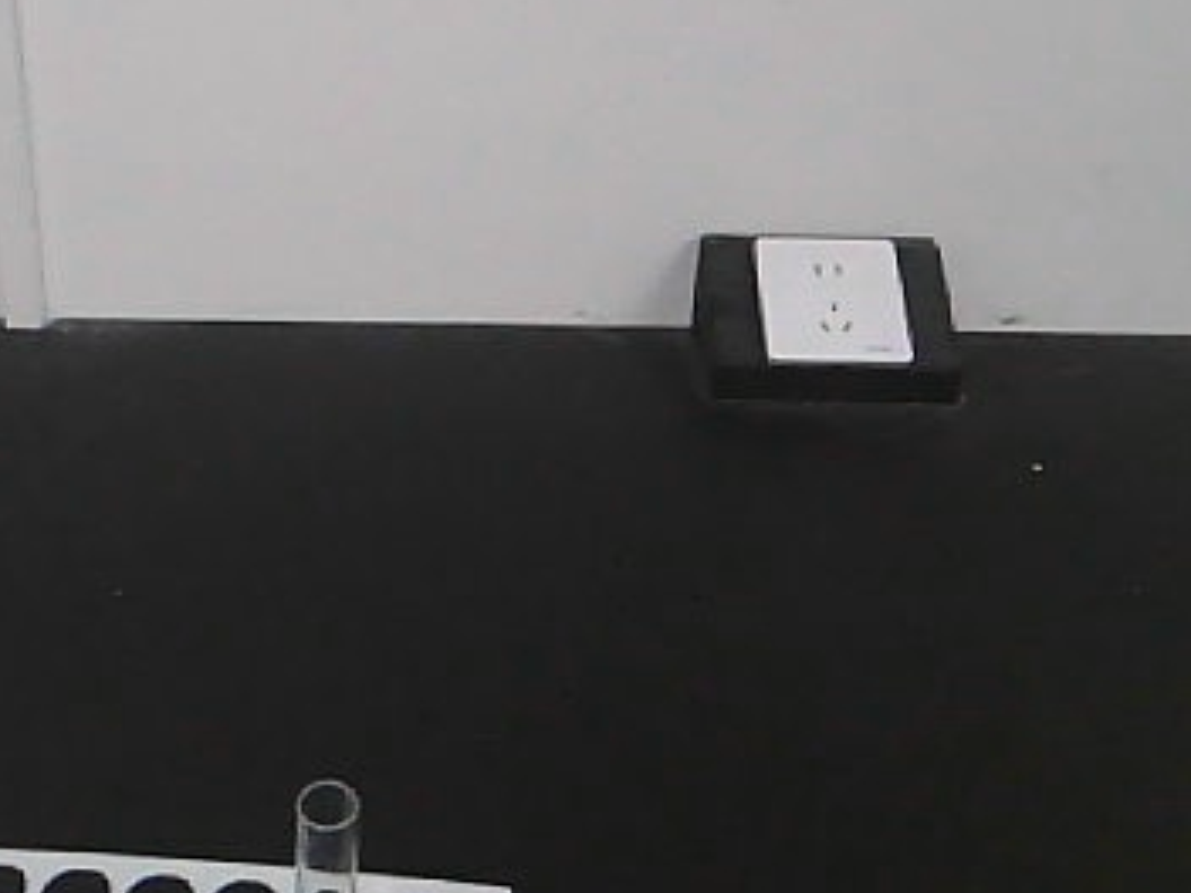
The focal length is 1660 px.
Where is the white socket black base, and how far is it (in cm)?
(854, 319), 99.7 cm
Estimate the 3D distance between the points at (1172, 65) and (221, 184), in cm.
58.6
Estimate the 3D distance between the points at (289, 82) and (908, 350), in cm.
40.6
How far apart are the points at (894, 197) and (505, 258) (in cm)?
24.6
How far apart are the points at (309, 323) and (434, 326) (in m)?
0.082
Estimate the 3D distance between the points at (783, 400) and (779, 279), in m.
0.075
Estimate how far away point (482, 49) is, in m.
1.012
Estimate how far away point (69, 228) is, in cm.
106.8
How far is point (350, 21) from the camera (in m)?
1.007
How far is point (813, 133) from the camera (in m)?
1.020
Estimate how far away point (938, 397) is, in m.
0.994
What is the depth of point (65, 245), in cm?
107.2
